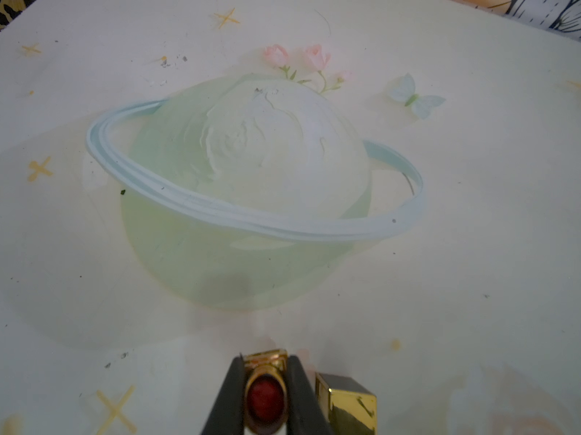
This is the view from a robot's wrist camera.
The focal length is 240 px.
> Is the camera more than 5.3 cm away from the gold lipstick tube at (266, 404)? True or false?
true
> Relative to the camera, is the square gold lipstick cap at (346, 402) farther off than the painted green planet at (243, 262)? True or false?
false
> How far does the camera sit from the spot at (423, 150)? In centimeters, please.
roughly 21.2 cm
